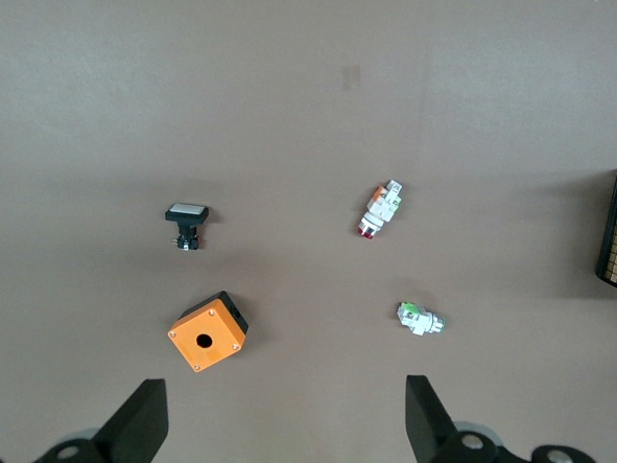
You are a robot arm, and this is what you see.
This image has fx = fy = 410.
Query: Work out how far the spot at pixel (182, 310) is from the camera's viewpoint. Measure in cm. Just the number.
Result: 60.6
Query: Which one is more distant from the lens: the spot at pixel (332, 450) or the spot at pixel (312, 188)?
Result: spot at pixel (332, 450)
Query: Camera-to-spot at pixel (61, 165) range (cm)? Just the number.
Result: 55.5
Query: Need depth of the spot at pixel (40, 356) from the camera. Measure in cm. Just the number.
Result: 63.2
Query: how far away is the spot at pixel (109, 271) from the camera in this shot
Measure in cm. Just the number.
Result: 59.3
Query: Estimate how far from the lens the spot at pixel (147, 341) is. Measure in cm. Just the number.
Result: 62.1
